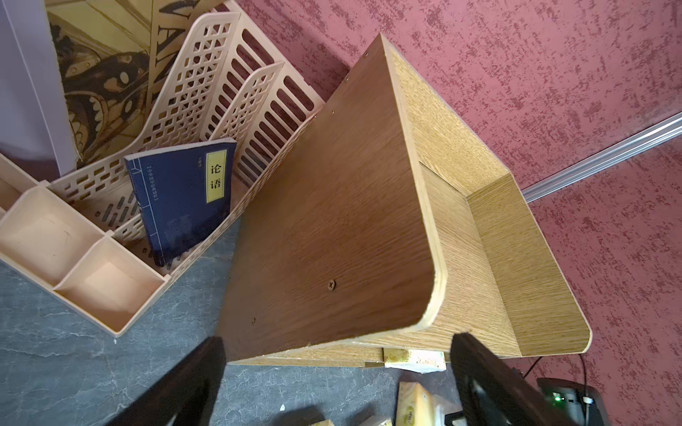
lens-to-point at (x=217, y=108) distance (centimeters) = 44.3
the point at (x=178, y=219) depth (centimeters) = 35.9
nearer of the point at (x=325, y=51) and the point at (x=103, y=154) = point at (x=103, y=154)
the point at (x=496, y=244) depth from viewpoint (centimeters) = 38.6
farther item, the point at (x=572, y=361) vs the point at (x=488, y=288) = point at (x=572, y=361)
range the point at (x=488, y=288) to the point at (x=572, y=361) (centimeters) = 52.6
